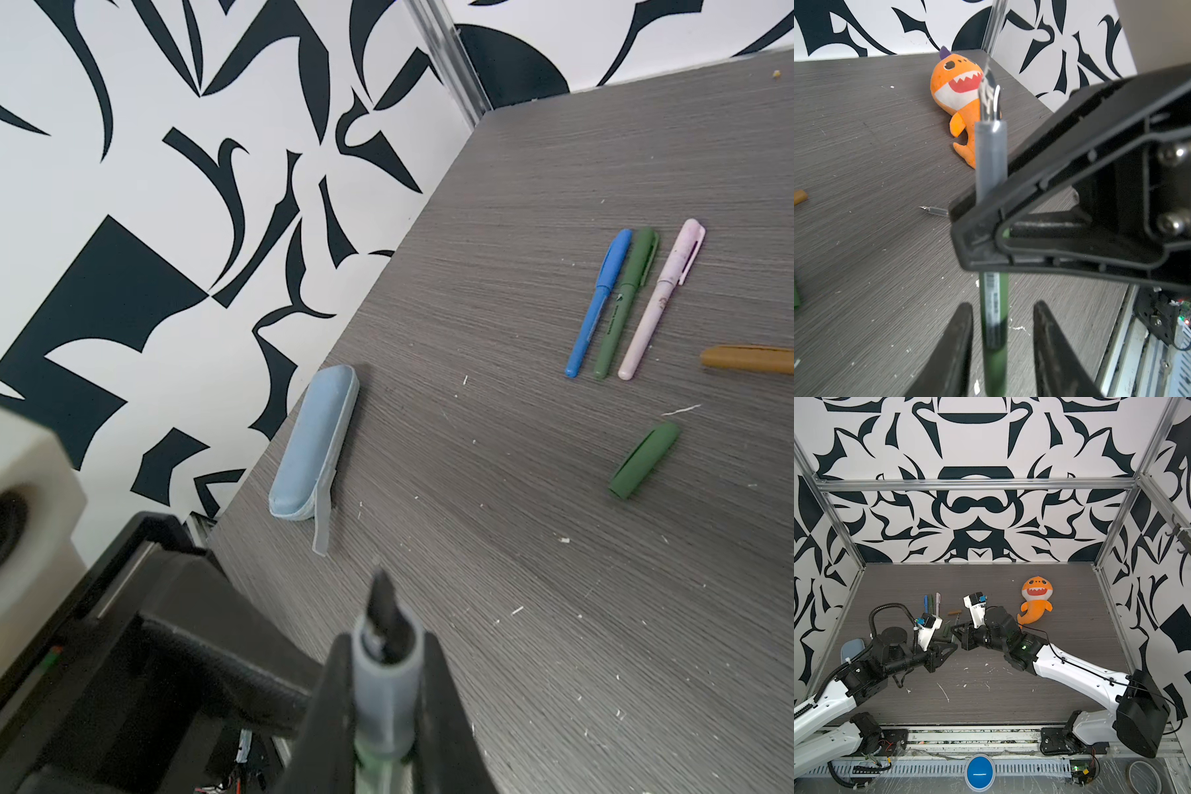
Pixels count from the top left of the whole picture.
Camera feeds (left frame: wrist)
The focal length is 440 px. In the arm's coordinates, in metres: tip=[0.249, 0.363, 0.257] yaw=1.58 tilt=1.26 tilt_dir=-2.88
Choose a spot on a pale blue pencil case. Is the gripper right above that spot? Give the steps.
Pale blue pencil case: at (314, 441)
Going straight down, the gripper lands at: (655, 744)
Offset right in the image ≈ -0.240 m
Offset up in the image ≈ 0.268 m
Image right, in the arm's axes = (cos(yaw), sin(yaw)) = (cos(1.58), sin(1.58)) = (-0.009, 1.000)
Image up, in the arm's axes = (-sin(yaw), cos(yaw)) = (-1.000, -0.009)
Move = offset right × image right + offset up × image up = -0.240 × (-0.009, 1.000) + 0.268 × (-1.000, -0.009) = (-0.266, -0.242) m
New position = tip + move = (0.249, 0.363) + (-0.266, -0.242) = (-0.017, 0.121) m
Length of the move = √((-0.266)² + (-0.242)²) = 0.360 m
Lined up (within 0.02 m)? 0.360 ≥ 0.02, so no
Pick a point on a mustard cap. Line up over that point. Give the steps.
Mustard cap: at (758, 358)
Going straight down, the gripper lands at: (655, 744)
Offset right in the image ≈ 0.135 m
Offset up in the image ≈ 0.179 m
Image right, in the arm's axes = (cos(yaw), sin(yaw)) = (cos(1.58), sin(1.58)) = (-0.009, 1.000)
Image up, in the arm's axes = (-sin(yaw), cos(yaw)) = (-1.000, -0.009)
Move = offset right × image right + offset up × image up = 0.135 × (-0.009, 1.000) + 0.179 × (-1.000, -0.009) = (-0.180, 0.133) m
New position = tip + move = (0.249, 0.363) + (-0.180, 0.133) = (0.069, 0.496) m
Length of the move = √((-0.180)² + 0.133²) = 0.224 m
Lined up to begin with (within 0.02 m)? 0.224 ≥ 0.02, so no
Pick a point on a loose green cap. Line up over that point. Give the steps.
Loose green cap: at (645, 458)
Going straight down, the gripper lands at: (655, 744)
Offset right in the image ≈ 0.052 m (measured in the arm's xy plane; from this camera angle, the point appears left of the landing spot)
Offset up in the image ≈ 0.145 m
Image right, in the arm's axes = (cos(yaw), sin(yaw)) = (cos(1.58), sin(1.58)) = (-0.009, 1.000)
Image up, in the arm's axes = (-sin(yaw), cos(yaw)) = (-1.000, -0.009)
Move = offset right × image right + offset up × image up = 0.052 × (-0.009, 1.000) + 0.145 × (-1.000, -0.009) = (-0.145, 0.051) m
New position = tip + move = (0.249, 0.363) + (-0.145, 0.051) = (0.104, 0.414) m
Length of the move = √((-0.145)² + 0.051²) = 0.154 m
Lined up to begin with (within 0.02 m)? 0.154 ≥ 0.02, so no
